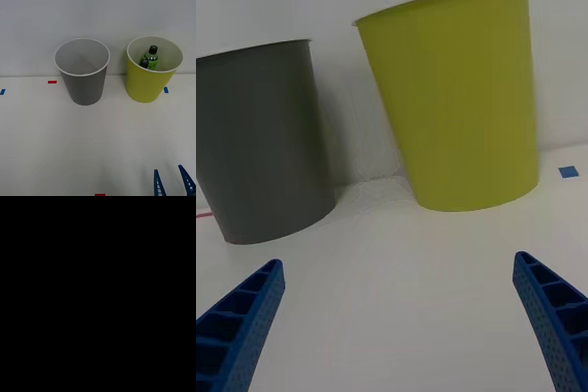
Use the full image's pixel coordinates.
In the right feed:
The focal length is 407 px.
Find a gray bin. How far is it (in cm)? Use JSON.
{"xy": [250, 140], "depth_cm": 46.8}
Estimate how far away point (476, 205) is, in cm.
45.5
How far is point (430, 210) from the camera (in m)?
0.486
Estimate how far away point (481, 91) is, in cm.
41.9
